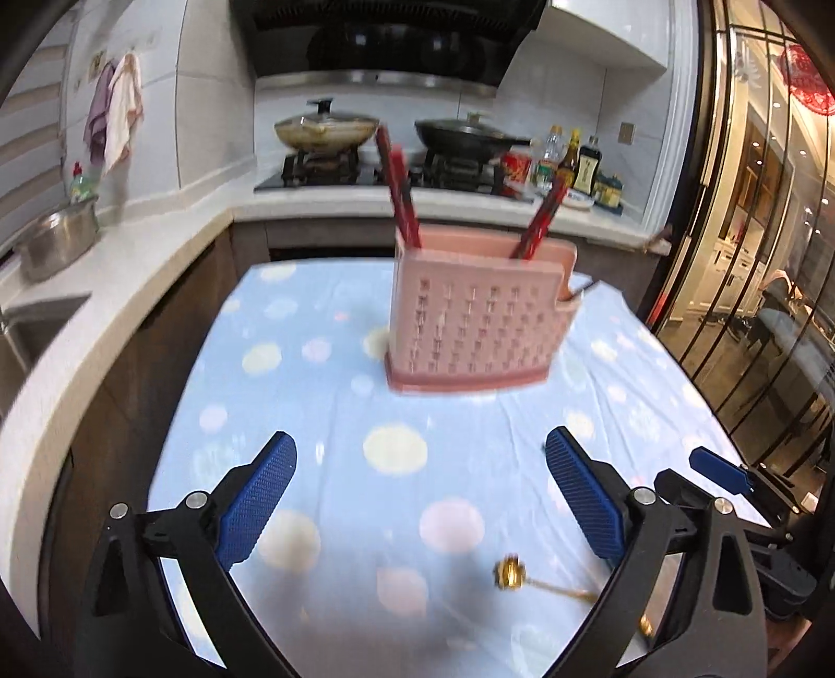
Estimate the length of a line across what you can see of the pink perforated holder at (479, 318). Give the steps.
Actual size ≈ 15.9 cm
Edges: (476, 390), (493, 231)
Apparent size = √((493 - 476)² + (390 - 231)²) = 160 px
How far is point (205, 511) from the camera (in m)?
0.061
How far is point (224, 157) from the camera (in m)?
0.741
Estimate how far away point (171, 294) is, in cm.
40.0
